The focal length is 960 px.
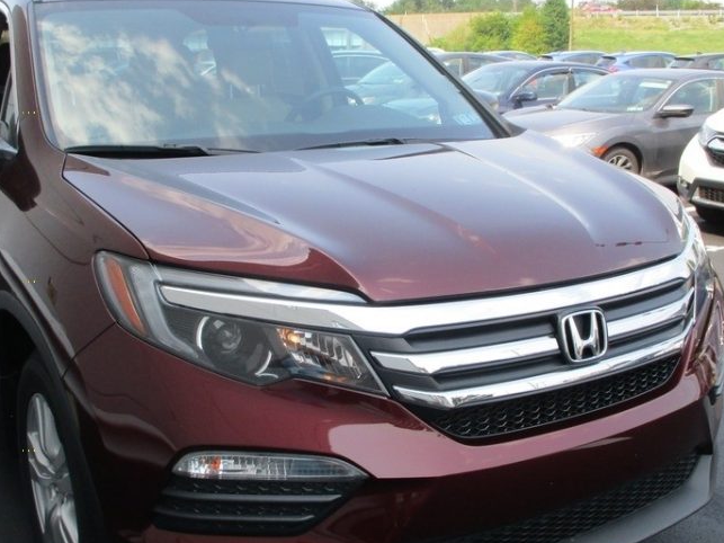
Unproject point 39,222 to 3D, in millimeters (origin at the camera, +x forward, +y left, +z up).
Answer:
(2712, 912, 139)

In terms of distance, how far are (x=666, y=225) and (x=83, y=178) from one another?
1.67 meters

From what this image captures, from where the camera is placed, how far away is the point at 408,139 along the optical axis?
3.37 meters

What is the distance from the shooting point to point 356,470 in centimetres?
207

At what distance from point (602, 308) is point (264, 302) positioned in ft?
2.80

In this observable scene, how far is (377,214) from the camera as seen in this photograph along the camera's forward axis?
2513 millimetres

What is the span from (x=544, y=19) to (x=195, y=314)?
51.6 metres

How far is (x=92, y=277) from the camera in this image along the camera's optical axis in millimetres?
2340

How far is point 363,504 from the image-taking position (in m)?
2.08

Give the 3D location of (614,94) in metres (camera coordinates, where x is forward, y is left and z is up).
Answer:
(11.09, -2.87, 2.02)

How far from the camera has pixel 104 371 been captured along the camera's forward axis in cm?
222

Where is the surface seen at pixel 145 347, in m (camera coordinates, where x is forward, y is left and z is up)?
(2.16, 0.49, -0.17)

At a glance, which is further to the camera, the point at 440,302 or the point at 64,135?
the point at 64,135

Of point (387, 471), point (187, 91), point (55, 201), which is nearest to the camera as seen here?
point (387, 471)

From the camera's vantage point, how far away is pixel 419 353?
215cm

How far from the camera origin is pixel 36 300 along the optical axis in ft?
8.47

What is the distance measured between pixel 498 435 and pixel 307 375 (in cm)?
47

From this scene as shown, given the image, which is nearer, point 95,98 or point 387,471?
point 387,471

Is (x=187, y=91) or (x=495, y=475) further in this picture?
(x=187, y=91)

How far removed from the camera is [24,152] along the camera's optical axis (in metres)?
2.98

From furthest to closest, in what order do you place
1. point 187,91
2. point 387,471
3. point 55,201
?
point 187,91 > point 55,201 > point 387,471

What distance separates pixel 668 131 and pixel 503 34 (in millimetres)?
44180

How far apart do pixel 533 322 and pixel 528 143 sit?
135cm
